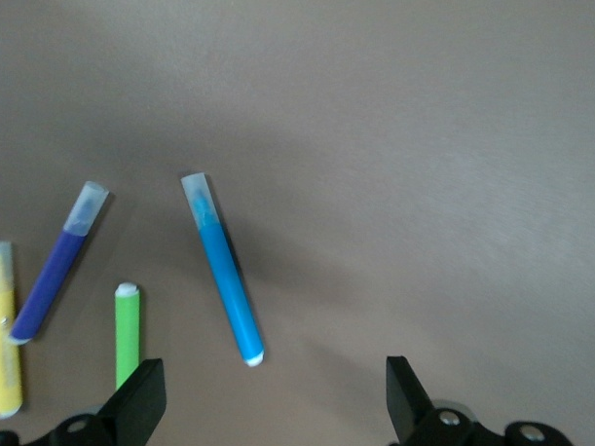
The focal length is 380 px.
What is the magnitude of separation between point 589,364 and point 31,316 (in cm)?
37.4

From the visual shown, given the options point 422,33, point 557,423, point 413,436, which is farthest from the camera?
point 557,423

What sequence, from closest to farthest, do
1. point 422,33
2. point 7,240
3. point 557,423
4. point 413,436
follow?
point 413,436 < point 422,33 < point 557,423 < point 7,240

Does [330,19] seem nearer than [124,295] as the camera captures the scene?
Yes

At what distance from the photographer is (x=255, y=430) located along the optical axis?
269mm

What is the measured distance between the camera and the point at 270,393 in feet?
0.86

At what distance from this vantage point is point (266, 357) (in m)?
0.26

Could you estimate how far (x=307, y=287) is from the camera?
9.84 inches

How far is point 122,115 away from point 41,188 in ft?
0.26

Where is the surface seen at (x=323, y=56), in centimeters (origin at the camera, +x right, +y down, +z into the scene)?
(1.6, -10.1, 22.9)

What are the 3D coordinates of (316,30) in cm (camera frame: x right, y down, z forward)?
(1.2, -11.6, 22.7)

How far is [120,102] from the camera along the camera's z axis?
9.66 inches

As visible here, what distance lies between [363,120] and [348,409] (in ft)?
0.64

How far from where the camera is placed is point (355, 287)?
24.7cm

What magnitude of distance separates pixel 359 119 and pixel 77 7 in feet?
0.63

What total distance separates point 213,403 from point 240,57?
23.7 centimetres

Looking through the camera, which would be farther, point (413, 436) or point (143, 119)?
point (143, 119)

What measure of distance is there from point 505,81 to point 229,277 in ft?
0.67

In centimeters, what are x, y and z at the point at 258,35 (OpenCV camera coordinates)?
(-2.4, -11.5, 23.1)

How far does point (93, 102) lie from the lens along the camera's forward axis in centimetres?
24.7

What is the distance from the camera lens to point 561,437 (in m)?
0.09

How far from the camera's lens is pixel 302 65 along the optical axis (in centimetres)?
23.1

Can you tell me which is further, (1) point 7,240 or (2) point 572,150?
(1) point 7,240
